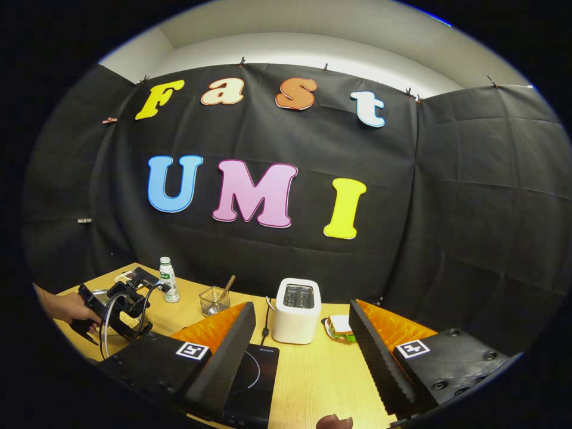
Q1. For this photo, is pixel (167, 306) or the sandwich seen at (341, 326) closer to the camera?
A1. sandwich seen at (341, 326)

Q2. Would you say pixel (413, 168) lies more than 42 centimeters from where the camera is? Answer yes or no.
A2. yes

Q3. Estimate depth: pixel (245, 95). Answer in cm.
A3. 82.7

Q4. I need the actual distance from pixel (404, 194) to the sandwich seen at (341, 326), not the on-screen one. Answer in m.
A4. 0.792

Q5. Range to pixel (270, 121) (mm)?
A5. 841

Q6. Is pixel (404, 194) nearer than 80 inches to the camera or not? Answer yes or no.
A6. yes

